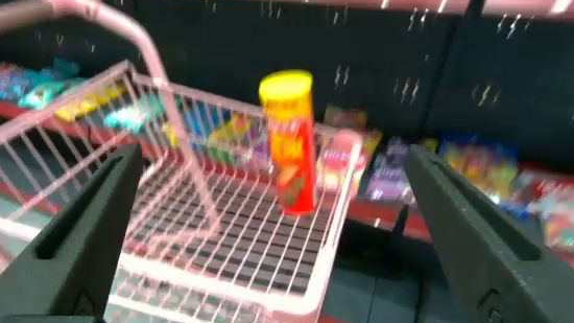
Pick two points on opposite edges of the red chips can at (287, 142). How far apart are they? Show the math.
True size ≈ 6.1 cm
Edge pixels: (270, 143), (314, 141)
Apparent size = √((314 - 270)² + (143 - 141)²) = 44 px
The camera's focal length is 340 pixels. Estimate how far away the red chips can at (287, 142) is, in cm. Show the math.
Depth = focal length × true size / apparent size = 340 × 6.1 / 44 = 47.1 cm
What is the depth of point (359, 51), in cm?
81.8
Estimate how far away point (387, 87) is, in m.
0.841
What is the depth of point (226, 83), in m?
1.021
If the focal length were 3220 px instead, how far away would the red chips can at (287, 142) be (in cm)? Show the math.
Depth = focal length × true size / apparent size = 3220 × 6.1 / 44 = 446.4 cm
